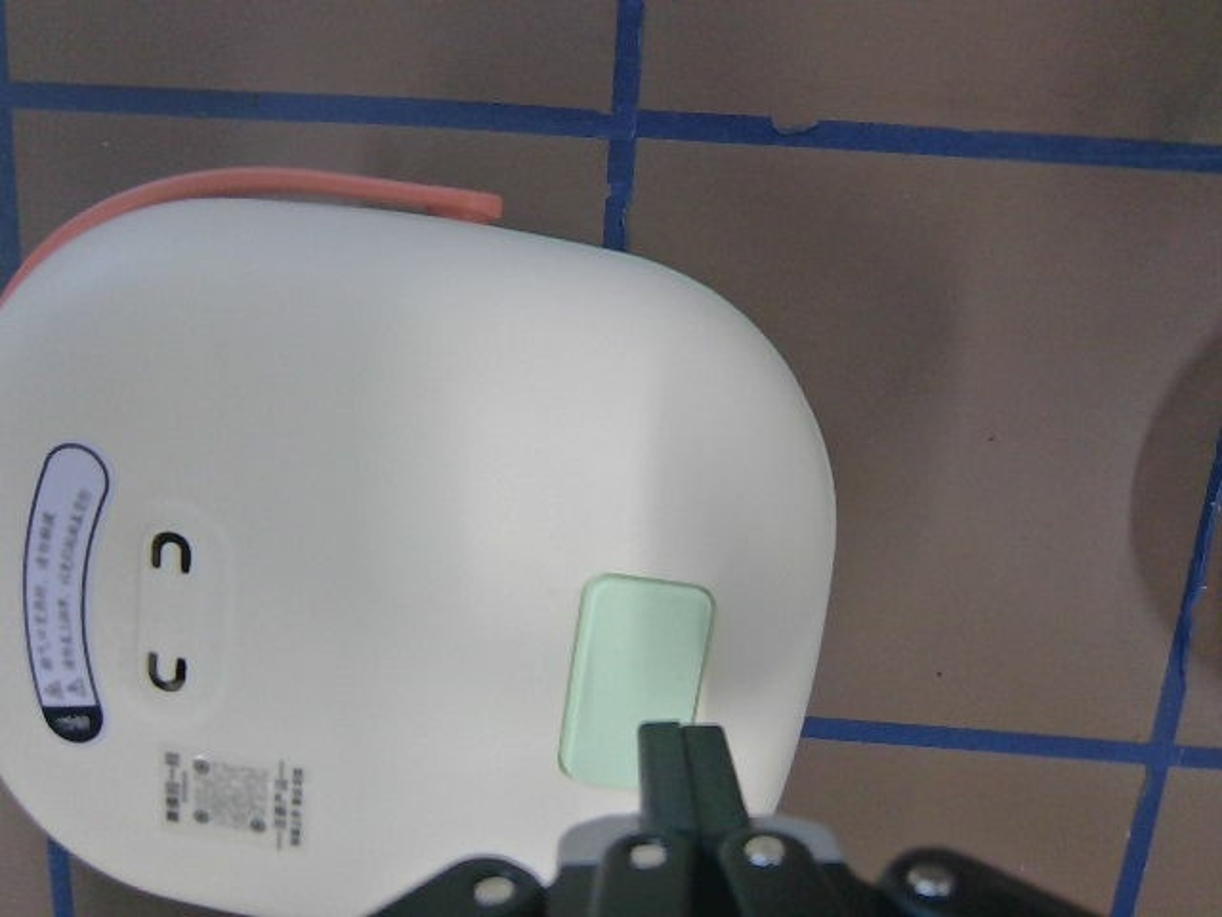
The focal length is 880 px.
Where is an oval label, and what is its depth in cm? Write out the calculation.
Position in the image: (63, 595)
Edges: (60, 736), (67, 445)
Size in pixels = √((67 - 60)² + (736 - 445)²) = 291 px
Physical size ≈ 6.1 cm
Depth = focal length · physical size / size in pixels = 880 · 6.1 / 291 = 18.4 cm
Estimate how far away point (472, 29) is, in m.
0.320
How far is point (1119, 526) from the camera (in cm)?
34.9
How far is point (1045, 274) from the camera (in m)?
0.329
